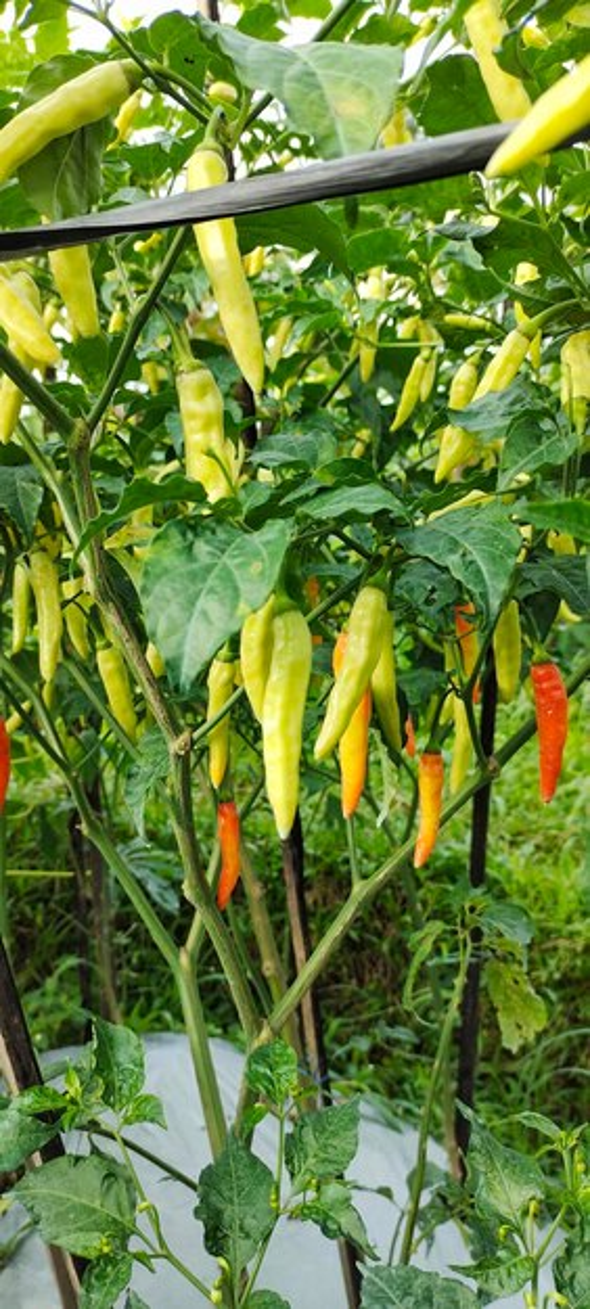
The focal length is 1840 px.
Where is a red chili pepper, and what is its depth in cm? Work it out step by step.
Location: (549, 724)
Endpoints: (549, 661), (551, 797)
Apparent size = sqrt((551 - 549)^2 + (797 - 661)^2) = 136 px
Real size: about 6.3 cm
Distance = focal length * real size / apparent size = 1840 * 6.3 / 136 = 85.2 cm
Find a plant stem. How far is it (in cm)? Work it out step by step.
Location: (429, 1109)
Endpoints: (400, 1259), (467, 942)
Apparent size = sqrt((467 - 400)^2 + (1259 - 942)^2) = 324 px
Real size: about 17.6 cm
Distance = focal length * real size / apparent size = 1840 * 17.6 / 324 = 100.0 cm
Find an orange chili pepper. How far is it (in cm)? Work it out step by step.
Location: (352, 743)
Endpoints: (344, 632), (354, 812)
Apparent size = sqrt((354 - 344)^2 + (812 - 632)^2) = 180 px
Real size: about 7.5 cm
Distance = focal length * real size / apparent size = 1840 * 7.5 / 180 = 76.7 cm
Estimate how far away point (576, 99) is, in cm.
49.3
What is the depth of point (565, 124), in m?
0.49
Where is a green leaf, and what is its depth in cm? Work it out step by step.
Location: (321, 86)
Endpoints: (199, 26), (390, 116)
Apparent size = sqrt((390 - 199)^2 + (116 - 26)^2) = 211 px
Real size: about 6.3 cm
Distance = focal length * real size / apparent size = 1840 * 6.3 / 211 = 54.9 cm
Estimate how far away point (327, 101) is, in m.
0.55
